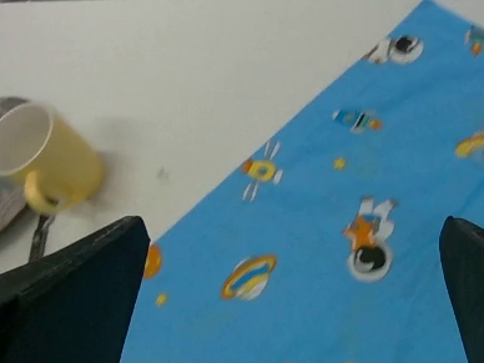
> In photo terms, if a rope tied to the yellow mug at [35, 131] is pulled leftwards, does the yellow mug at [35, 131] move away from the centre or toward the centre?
Away from the centre
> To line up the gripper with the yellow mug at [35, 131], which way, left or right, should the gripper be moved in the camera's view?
Left
